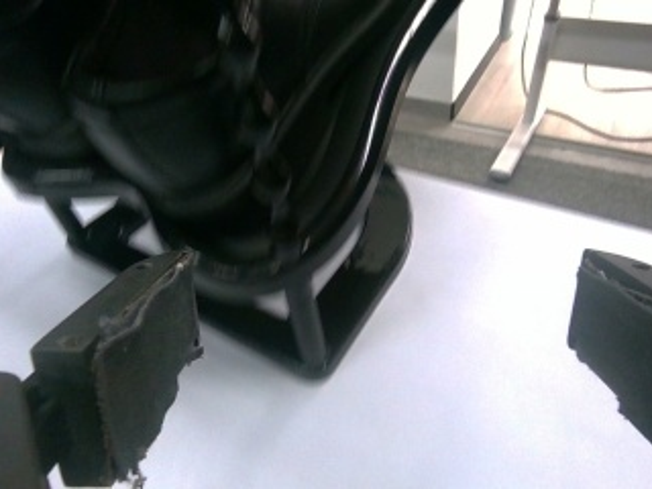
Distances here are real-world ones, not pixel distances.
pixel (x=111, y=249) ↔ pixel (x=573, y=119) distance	174.5 centimetres
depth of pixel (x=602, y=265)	8.0 centimetres
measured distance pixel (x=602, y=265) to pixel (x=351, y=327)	22.3 centimetres
